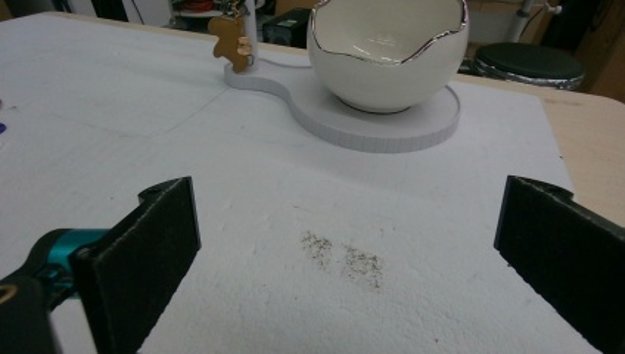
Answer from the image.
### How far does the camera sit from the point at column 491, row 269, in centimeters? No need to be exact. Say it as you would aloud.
eighteen centimetres

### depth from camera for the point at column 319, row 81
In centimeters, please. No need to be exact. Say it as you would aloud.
thirty-four centimetres

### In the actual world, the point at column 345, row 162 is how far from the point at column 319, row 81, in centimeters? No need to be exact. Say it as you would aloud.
twelve centimetres

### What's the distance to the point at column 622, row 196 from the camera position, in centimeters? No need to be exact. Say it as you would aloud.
twenty-six centimetres

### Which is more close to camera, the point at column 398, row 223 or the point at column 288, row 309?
the point at column 288, row 309

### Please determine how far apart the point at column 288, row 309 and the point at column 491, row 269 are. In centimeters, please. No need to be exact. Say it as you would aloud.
twelve centimetres

